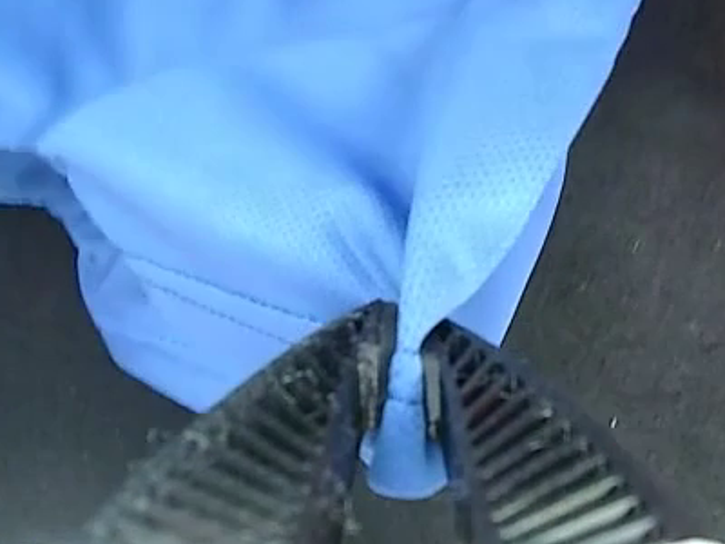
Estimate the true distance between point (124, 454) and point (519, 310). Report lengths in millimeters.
roughly 130 millimeters

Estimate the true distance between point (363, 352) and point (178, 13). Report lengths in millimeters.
roughly 104 millimeters

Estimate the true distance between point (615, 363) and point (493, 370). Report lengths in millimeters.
roughly 137 millimeters

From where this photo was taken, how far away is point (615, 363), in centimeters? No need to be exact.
About 24 centimeters.

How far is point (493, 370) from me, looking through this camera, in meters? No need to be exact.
Its depth is about 0.12 meters.

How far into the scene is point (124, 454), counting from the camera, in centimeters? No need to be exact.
27 centimeters from the camera.

